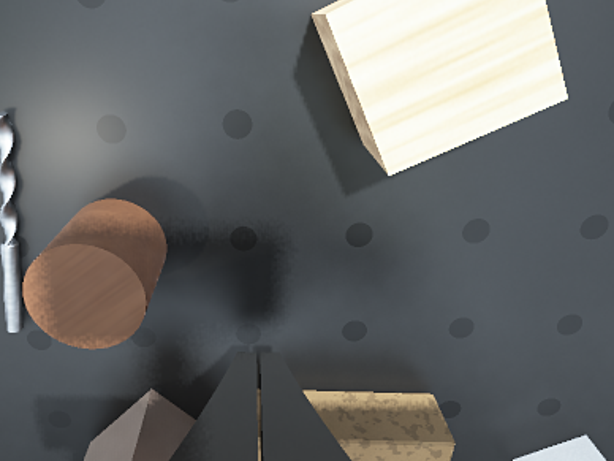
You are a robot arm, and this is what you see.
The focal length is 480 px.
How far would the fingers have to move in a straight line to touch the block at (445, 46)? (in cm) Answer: 10.2cm
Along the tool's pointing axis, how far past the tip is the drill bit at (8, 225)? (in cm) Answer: 1.1cm
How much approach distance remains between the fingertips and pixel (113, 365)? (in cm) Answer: 1.3cm
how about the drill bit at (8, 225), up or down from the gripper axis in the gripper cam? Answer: Up
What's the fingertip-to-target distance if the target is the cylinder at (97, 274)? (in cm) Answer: 5.9cm
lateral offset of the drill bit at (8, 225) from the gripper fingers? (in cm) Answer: Left 7.4cm
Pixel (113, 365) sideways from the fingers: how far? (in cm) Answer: Left 5.0cm
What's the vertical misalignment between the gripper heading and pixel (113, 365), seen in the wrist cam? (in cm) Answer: Down 1.2cm
